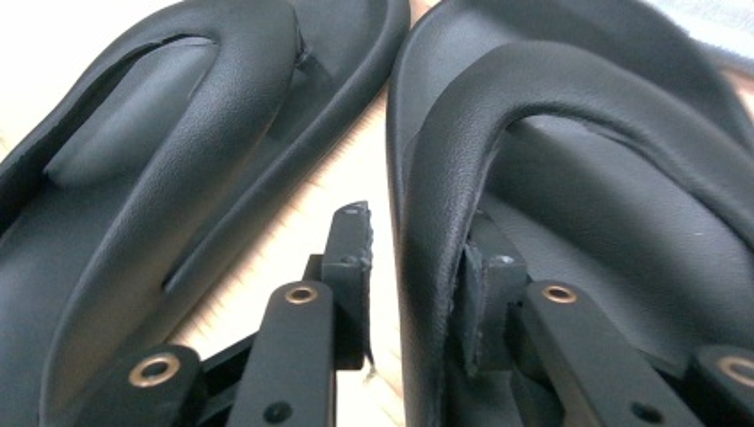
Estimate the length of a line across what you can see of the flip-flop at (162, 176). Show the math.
Real size ≈ 8.2 cm
Edges: (69, 92), (241, 248)
Apparent size = √((241 - 69)² + (248 - 92)²) = 232 px
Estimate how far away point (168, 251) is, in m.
0.127
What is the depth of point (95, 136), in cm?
17.3
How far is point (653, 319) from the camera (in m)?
0.096
